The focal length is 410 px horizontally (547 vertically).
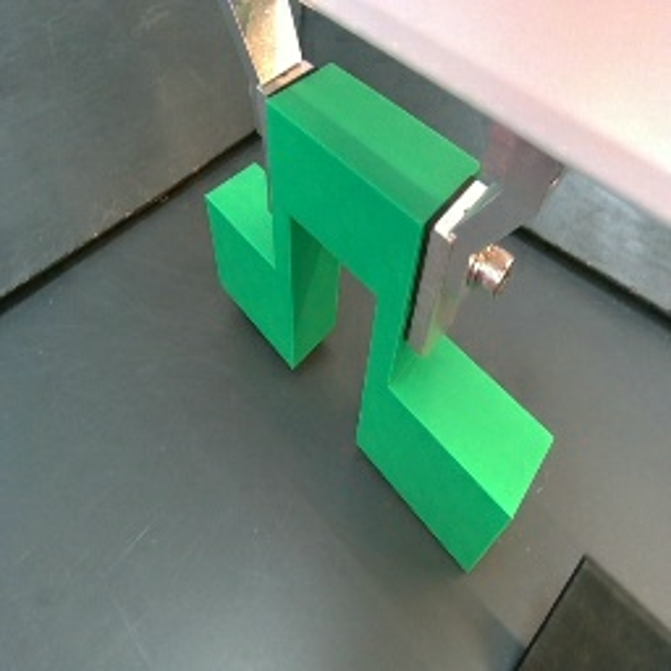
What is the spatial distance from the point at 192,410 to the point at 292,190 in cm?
9.8

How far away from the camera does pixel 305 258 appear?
0.179 meters

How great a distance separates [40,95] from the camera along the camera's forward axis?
0.781 feet

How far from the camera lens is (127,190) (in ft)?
0.870

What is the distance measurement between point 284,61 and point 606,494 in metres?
0.190

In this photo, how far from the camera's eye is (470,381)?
16.1 cm

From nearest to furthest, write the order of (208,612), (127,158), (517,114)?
(517,114) → (208,612) → (127,158)

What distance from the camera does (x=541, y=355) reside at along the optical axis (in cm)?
21.7

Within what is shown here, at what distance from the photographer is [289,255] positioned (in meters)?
0.171

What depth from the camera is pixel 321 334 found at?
8.27 inches

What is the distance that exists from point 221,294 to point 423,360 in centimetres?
12.7

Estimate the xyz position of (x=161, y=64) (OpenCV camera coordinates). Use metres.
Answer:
(-0.113, -0.139, 0.276)

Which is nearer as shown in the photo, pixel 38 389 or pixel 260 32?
pixel 260 32

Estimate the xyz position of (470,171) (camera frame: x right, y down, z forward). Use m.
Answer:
(0.043, -0.038, 0.124)

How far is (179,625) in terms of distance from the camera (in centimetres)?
15.3

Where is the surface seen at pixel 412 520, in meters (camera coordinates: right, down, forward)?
(0.036, 0.058, 0.173)

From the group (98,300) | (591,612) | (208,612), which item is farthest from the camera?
(98,300)

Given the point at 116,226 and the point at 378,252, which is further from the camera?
the point at 116,226

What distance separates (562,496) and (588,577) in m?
0.055

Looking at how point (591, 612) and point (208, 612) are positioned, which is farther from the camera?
point (208, 612)

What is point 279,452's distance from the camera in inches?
7.41

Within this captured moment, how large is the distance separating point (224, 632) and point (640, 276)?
0.826 feet

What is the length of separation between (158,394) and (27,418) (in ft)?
0.204
